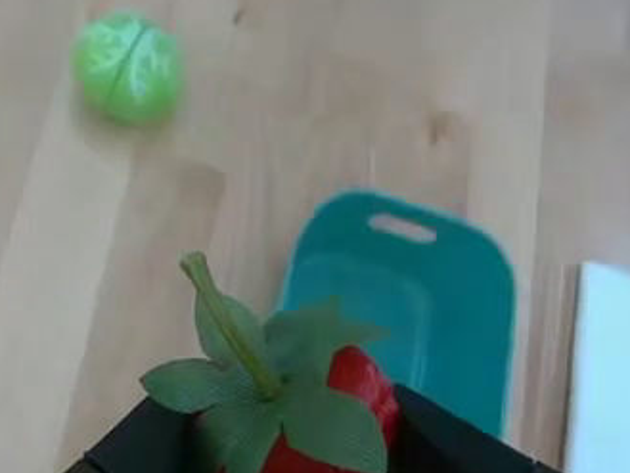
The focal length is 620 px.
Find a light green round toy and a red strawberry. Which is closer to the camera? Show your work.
Light green round toy: pixel (125, 56), depth ≈ 26.9 cm
Red strawberry: pixel (290, 399), depth ≈ 8.6 cm
Comparison: 8.6 < 26.9
Closer: red strawberry
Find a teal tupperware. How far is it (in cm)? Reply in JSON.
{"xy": [414, 270], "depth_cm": 30.9}
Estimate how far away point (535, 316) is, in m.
0.337
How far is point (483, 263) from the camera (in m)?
0.287
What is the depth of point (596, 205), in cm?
36.2
